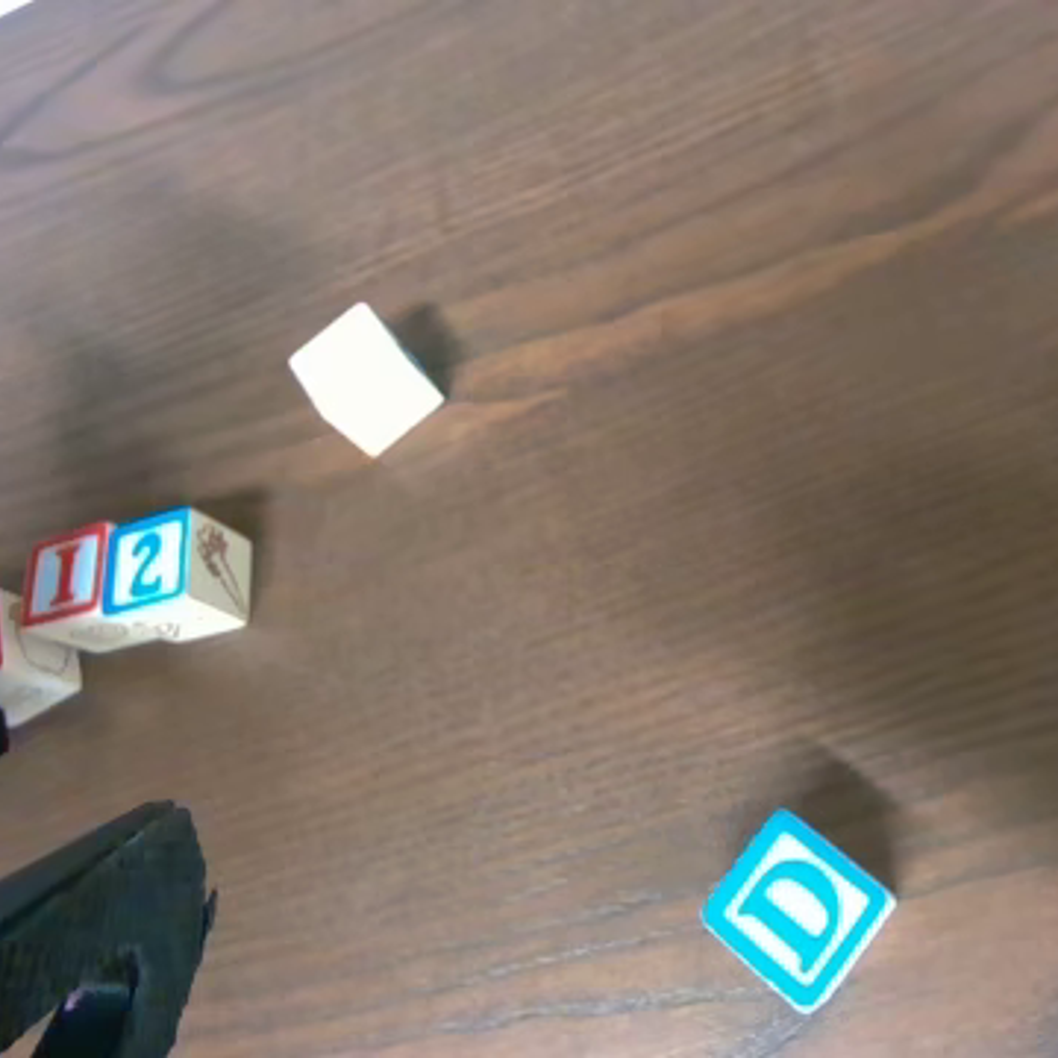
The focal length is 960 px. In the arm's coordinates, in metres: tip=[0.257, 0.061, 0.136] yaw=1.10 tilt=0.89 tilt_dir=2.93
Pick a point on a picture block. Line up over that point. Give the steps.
Picture block: at (174, 553)
Where the gripper would land: (816, 915)
Offset right in the image ≈ -0.181 m
Offset up in the image ≈ 0.098 m
Image right, in the arm's axes = (cos(yaw), sin(yaw)) = (cos(1.10), sin(1.10)) = (0.454, 0.891)
Image up, in the arm's axes = (-sin(yaw), cos(yaw)) = (-0.891, 0.454)
Move = offset right · image right + offset up · image up = -0.181 · (0.454, 0.891) + 0.098 · (-0.891, 0.454) = (-0.169, -0.117) m
Goal = tip + move = (0.257, 0.061) + (-0.169, -0.117) = (0.088, -0.056) m
Distance to move = √((-0.169)² + (-0.117)²) = 0.206 m
Lined up before the move (within 0.02 m)? 0.206 ≥ 0.02, so no
